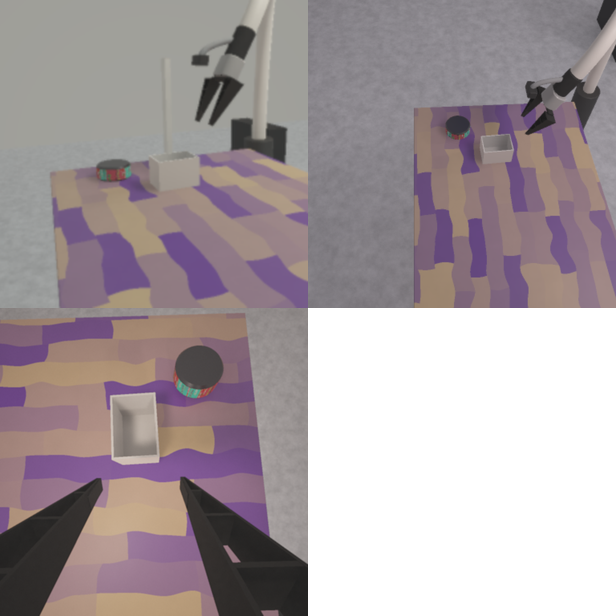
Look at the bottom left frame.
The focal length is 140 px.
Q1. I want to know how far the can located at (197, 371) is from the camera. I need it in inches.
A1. Roughly 9.5in

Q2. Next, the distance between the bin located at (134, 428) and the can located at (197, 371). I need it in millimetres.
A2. Roughly 147mm

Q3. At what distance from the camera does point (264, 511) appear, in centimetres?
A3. Roughly 24.4cm

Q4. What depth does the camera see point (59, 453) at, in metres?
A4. Roughly 0.263m

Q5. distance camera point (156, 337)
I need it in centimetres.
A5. Roughly 29.1cm

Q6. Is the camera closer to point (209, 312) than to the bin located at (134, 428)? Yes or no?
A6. No

